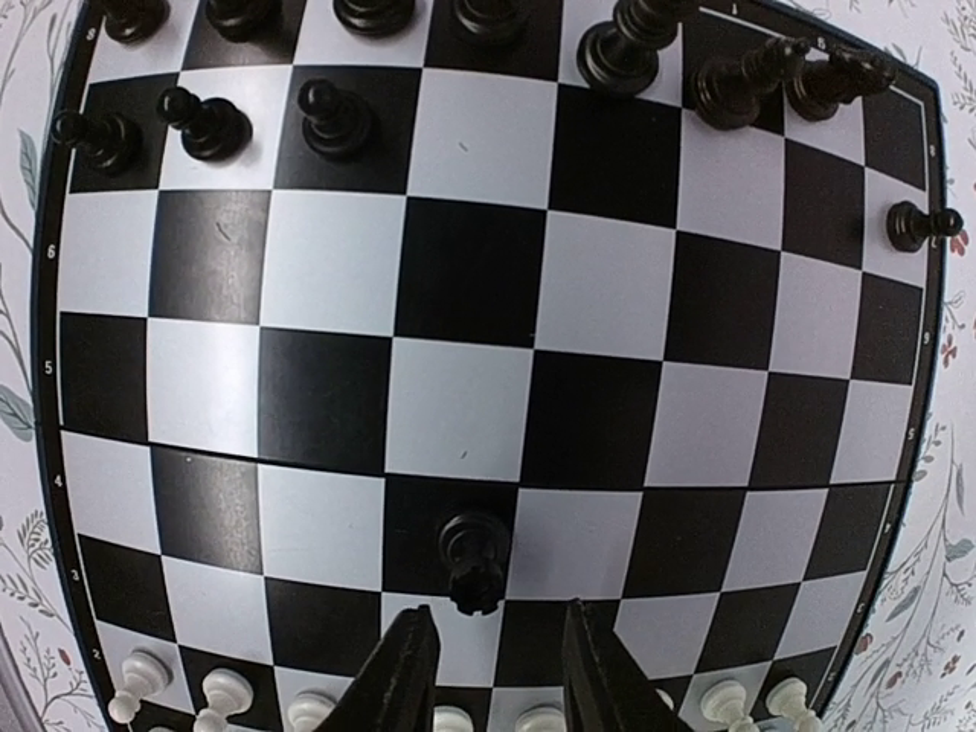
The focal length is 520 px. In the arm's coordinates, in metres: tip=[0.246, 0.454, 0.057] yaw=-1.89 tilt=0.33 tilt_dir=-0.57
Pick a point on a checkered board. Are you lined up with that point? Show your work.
Checkered board: pixel (629, 328)
Where the gripper would land: (496, 621)
Error right in the image ≈ 0.035 m
Error up in the image ≈ 0.056 m
Image right, in the arm's axes = (cos(yaw), sin(yaw)) = (cos(-1.89), sin(-1.89)) = (-0.314, -0.949)
Image up, in the arm's axes = (-sin(yaw), cos(yaw)) = (0.949, -0.314)
Move = error right · image right + error up · image up = 0.035 · (-0.314, -0.949) + 0.056 · (0.949, -0.314) = (0.042, -0.051) m
Target = tip + move = (0.246, 0.454) + (0.042, -0.051) = (0.288, 0.403) m
Distance to move = √(0.042² + (-0.051)²) = 0.066 m
Lined up (within 0.02 m)? 0.066 ≥ 0.02, so no
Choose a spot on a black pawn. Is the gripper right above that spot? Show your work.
Black pawn: pixel (215, 128)
Where the gripper would land: (496, 621)
Error right in the image ≈ -0.058 m
Error up in the image ≈ 0.105 m
Image right, in the arm's axes = (cos(yaw), sin(yaw)) = (cos(-1.89), sin(-1.89)) = (-0.314, -0.949)
Image up, in the arm's axes = (-sin(yaw), cos(yaw)) = (0.949, -0.314)
Move = error right · image right + error up · image up = -0.058 · (-0.314, -0.949) + 0.105 · (0.949, -0.314) = (0.118, 0.022) m
Target = tip + move = (0.246, 0.454) + (0.118, 0.022) = (0.364, 0.476) m
Distance to move = √(0.118² + 0.022²) = 0.120 m
Lined up (within 0.02 m)? 0.120 ≥ 0.02, so no
